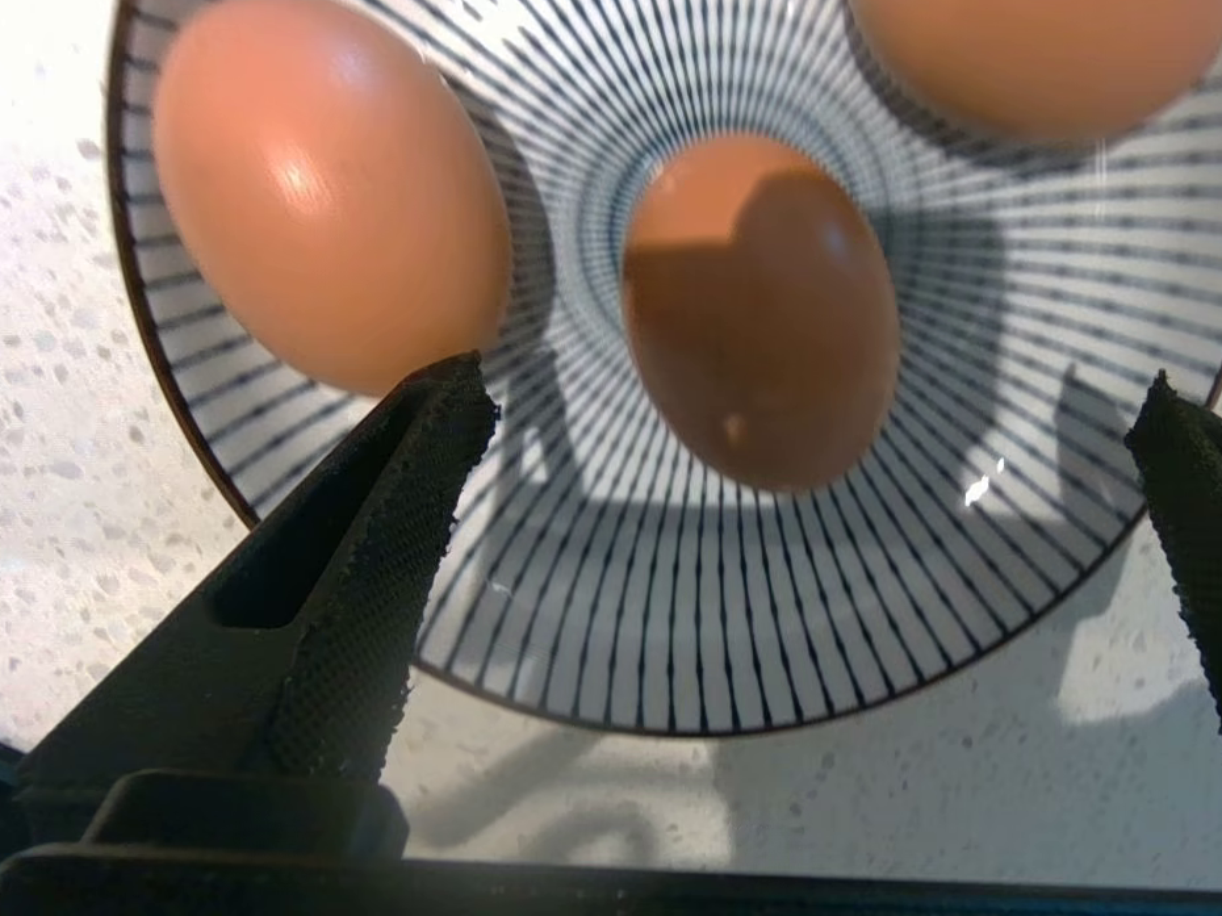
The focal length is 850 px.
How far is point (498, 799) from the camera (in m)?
0.20
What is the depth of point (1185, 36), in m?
0.12
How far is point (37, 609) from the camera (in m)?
0.17
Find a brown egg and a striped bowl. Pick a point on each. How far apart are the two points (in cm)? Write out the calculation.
Brown egg: at (321, 158), depth ≈ 10.2 cm
Striped bowl: at (670, 602), depth ≈ 17.3 cm
Offset in the image plane ≈ 7.6 cm
Depth offset = 17.3 − 10.2 = 7.1 cm
Straight-line distance = √(offset in the image plane² + depth offset²) = √(7.6² + 7.1²) = 10.4 cm
